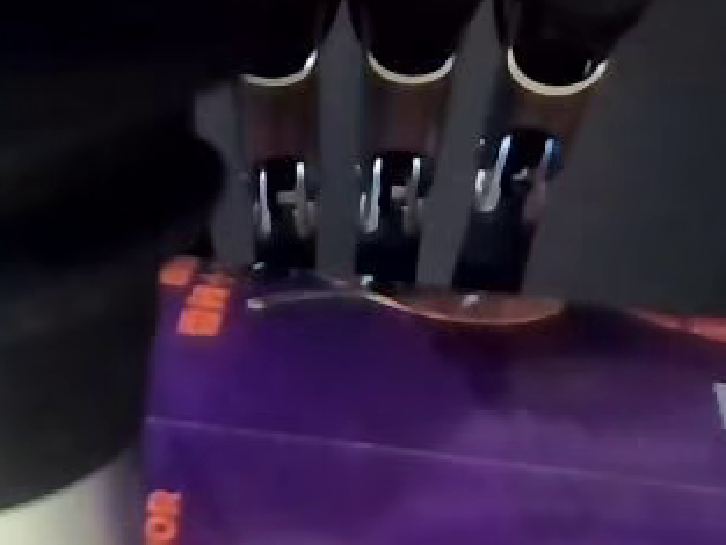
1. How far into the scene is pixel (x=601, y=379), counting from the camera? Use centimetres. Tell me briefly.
The estimated depth of pixel (x=601, y=379) from the camera is 9.8 cm.
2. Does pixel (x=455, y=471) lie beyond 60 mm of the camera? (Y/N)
Y
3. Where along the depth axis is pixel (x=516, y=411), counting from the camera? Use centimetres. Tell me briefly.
Pixel (x=516, y=411) sits 9.3 cm from the camera.
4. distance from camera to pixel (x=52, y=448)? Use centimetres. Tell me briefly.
Pixel (x=52, y=448) lies at roughly 5.5 cm from the camera.
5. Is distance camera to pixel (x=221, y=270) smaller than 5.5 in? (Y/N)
Y
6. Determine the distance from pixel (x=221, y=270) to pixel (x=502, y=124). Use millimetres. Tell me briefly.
The segment joining pixel (x=221, y=270) and pixel (x=502, y=124) has a length of 54 mm.
